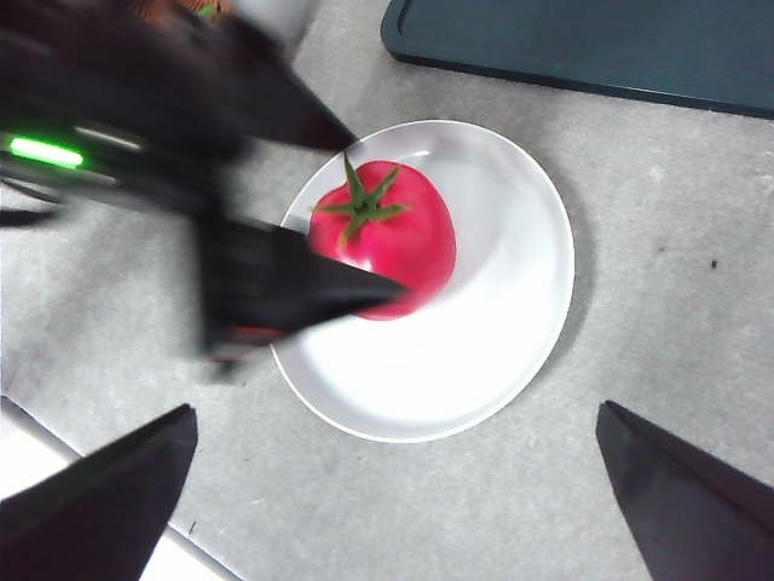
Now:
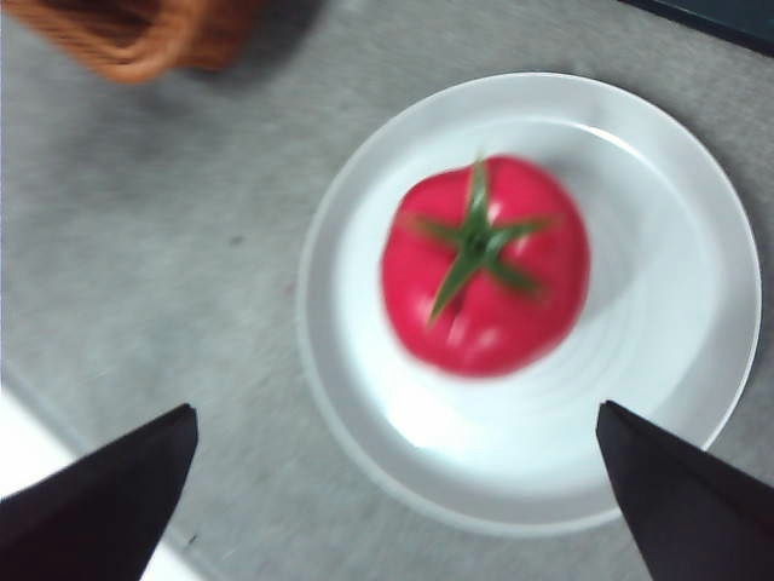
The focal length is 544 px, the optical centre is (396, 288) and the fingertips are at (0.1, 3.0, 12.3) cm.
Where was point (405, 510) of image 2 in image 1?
[358, 458]
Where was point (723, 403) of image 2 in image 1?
[560, 318]
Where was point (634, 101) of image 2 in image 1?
[468, 126]
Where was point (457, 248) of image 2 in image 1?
[351, 213]
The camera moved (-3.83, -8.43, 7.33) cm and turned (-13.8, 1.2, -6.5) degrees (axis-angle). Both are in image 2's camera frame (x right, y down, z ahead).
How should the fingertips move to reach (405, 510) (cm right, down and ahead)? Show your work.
Match in image 1: (358, 458)
Lens distortion: small
Without the rotation = (358, 458) rotated by (13.8, -1.2, 6.5) degrees = (337, 317)
Shift in y = 317 - 510 = -193 px
Pixels from centre = 317 - 288 = 29 px
Depth = (focal length * move down - pixels from centre * move ahead) / shift = (544 * (-8.43) - 29 * 7.33) / (-193) = (-4585.92 - 212.57) / (-193) = -4798.49 / (-193) = 24.9 cm
Right of the camera = (x - centre x) * depth / focal length = (405 - 396) * 24.9 / 544 = 0.4 cm
Down from the camera = (y - centre y) * depth / focal length = (510 - 288) * 24.9 / 544 = 10.2 cm
From the fingertips = (right, down, depth) - fingertips = (0.4, 10.2, 24.9) - (0.1, 3.0, 12.3) = (0.3, 7.2, 12.6) cm
Between the fingers? no
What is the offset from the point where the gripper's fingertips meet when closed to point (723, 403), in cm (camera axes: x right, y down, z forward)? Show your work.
Match in image 1: (560, 318)
Lens distortion: small
Without the rotation = (560, 318) rotated by (13.8, -1.2, 6.5) degrees = (552, 204)
Shift in y = 204 - 403 = -199 px
Pixels from centre = 204 - 288 = -84 px
Depth = (focal length * move down - pixels from centre * move ahead) / shift = (544 * (-8.43) - (-84) * 7.33) / (-199) = (-4585.92 - (-615.72)) / (-199) = -3970.2 / (-199) = 20.0 cm
Right of the camera = (x - centre x) * depth / focal length = (723 - 396) * 20.0 / 544 = 12.0 cm
Down from the camera = (y - centre y) * depth / focal length = (403 - 288) * 20.0 / 544 = 4.2 cm
From the fingertips = (right, down, depth) - fingertips = (12.0, 4.2, 20.0) - (0.1, 3.0, 12.3) = (11.9, 1.2, 7.7) cm
Between the fingers? no
